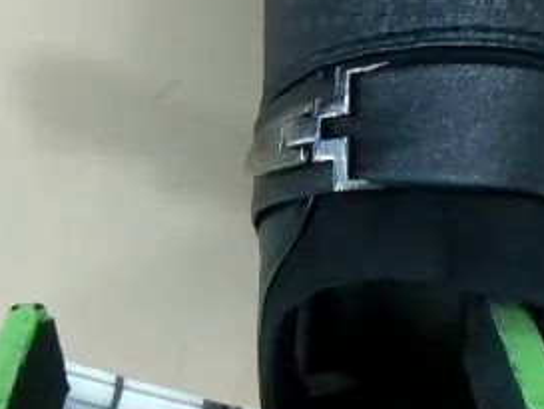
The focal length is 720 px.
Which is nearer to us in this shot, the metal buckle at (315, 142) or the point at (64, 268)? the metal buckle at (315, 142)
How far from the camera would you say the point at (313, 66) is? 5.3 inches
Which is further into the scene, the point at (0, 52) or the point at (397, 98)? the point at (0, 52)
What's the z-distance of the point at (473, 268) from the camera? 4.7 inches
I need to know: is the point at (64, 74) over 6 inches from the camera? yes
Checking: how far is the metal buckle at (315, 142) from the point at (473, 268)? 1.4 inches
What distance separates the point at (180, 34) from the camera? 8.0 inches
